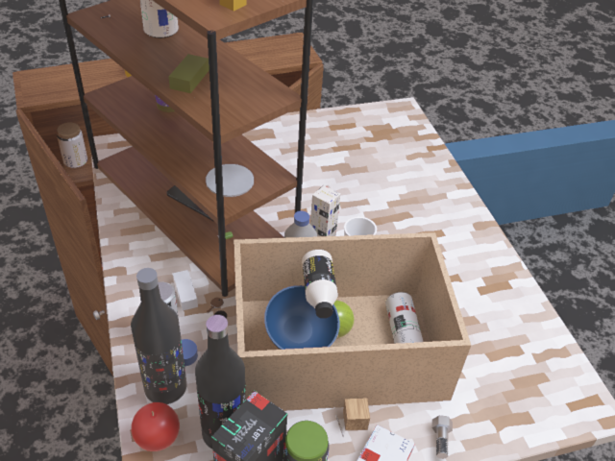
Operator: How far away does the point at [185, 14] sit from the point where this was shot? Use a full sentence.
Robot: Seen from the camera, the point at [185, 14] lies at a depth of 103.3cm.
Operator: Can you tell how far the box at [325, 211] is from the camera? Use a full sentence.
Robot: In camera coordinates, the box at [325, 211] has a depth of 138.4cm.
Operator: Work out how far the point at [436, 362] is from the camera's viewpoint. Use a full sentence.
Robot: Looking through the camera, the point at [436, 362] is about 117.0cm away.
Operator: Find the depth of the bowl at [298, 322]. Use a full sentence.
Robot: The bowl at [298, 322] lies at roughly 130.0cm from the camera.
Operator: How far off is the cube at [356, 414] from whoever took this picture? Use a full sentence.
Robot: From where the picture was taken, the cube at [356, 414] is about 118.9cm away.
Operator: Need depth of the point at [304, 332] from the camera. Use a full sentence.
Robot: The camera is separated from the point at [304, 332] by 129.1cm.
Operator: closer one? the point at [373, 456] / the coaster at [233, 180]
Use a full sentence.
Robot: Between the point at [373, 456] and the coaster at [233, 180], the one more in the foreground is the point at [373, 456].
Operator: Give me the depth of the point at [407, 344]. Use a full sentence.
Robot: The estimated depth of the point at [407, 344] from the camera is 113.8cm.
